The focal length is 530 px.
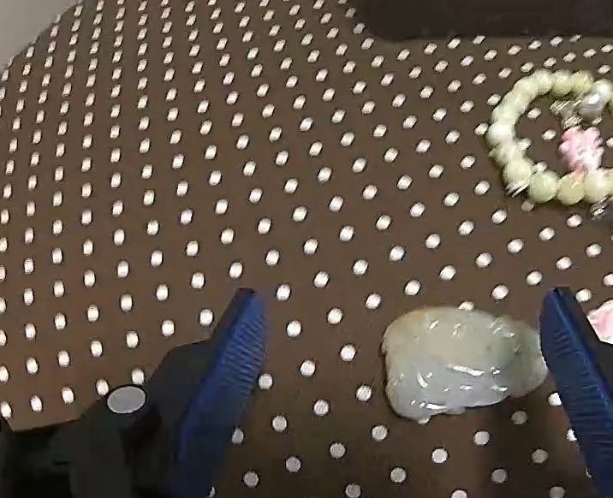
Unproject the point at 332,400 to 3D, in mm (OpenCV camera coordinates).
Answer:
(6, 41, 139)

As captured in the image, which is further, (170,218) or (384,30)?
(384,30)

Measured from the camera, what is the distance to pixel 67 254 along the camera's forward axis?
0.168 meters

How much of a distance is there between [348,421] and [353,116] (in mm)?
109

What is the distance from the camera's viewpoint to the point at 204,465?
3.18 inches

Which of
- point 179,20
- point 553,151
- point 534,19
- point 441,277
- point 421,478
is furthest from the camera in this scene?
point 179,20

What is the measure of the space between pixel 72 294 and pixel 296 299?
2.88 inches

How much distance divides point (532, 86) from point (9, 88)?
23.1 cm

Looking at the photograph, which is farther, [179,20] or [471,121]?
[179,20]

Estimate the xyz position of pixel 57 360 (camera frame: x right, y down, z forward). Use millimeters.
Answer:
(-78, 36, 150)

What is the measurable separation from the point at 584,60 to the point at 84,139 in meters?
0.214

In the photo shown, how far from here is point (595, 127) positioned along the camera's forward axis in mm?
179

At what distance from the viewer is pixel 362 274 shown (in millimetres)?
157

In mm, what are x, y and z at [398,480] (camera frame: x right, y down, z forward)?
(21, 60, 126)

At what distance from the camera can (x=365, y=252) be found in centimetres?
16.1

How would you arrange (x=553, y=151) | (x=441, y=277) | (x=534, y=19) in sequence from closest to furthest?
(x=441, y=277)
(x=553, y=151)
(x=534, y=19)

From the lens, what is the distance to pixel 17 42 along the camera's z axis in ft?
2.567

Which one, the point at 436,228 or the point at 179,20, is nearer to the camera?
the point at 436,228

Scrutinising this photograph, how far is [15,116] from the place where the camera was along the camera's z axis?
0.204 m

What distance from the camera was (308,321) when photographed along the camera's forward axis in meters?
0.151

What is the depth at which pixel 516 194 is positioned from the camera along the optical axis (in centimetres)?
16.6

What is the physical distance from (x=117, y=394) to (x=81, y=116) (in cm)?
15.3

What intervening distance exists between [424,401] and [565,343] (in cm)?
4.9
